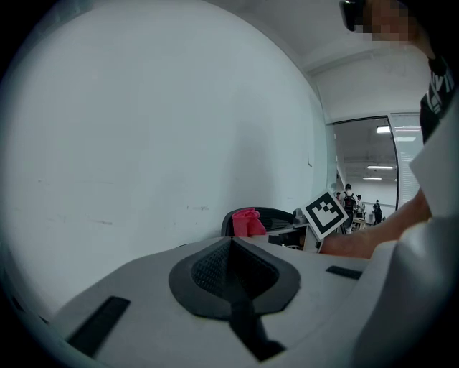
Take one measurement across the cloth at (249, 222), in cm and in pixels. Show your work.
Actual size ≈ 5.8 cm
Edges: (233, 224), (260, 221)
Size in the image = sqrt((260 - 233)^2 + (224 - 221)^2) = 27 px
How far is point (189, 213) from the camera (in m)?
0.300
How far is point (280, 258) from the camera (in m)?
0.064
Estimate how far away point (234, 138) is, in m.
0.373
